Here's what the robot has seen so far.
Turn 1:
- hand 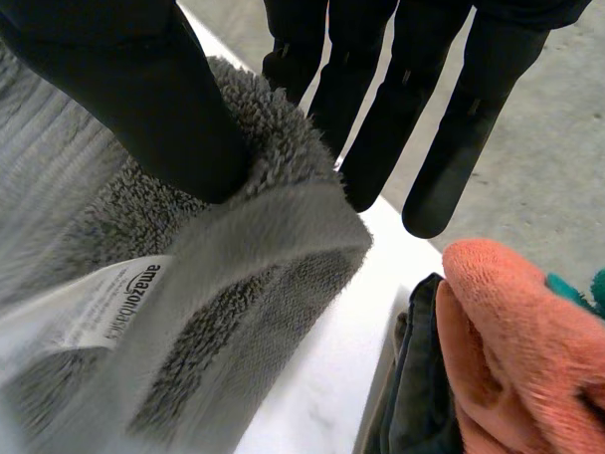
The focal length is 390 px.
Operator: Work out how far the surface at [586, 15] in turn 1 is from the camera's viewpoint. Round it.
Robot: 42 cm
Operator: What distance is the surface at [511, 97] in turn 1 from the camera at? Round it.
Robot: 48 cm
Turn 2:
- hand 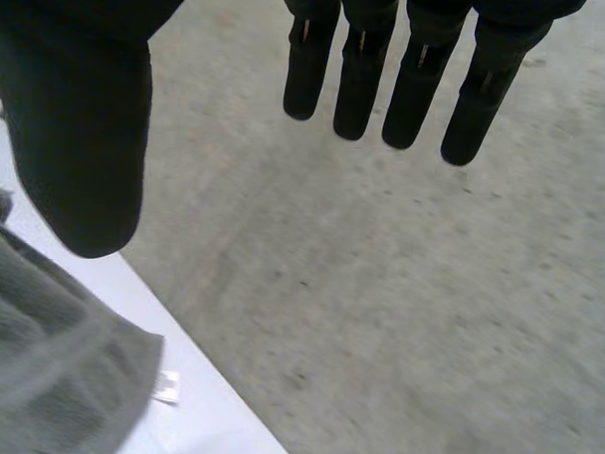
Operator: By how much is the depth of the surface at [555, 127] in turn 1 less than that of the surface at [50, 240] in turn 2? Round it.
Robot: 8 cm
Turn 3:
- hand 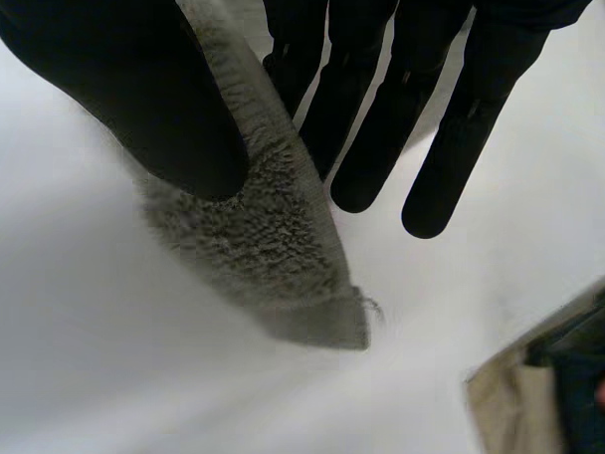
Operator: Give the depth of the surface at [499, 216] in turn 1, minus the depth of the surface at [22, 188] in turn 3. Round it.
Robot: 36 cm
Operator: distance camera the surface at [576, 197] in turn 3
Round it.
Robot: 38 cm
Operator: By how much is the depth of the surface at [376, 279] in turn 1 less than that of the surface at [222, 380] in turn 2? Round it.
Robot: 14 cm
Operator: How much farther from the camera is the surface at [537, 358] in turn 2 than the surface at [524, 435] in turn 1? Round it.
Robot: 29 cm
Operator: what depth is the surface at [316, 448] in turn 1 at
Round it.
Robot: 21 cm
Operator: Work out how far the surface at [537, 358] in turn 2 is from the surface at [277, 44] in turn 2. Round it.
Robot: 55 cm
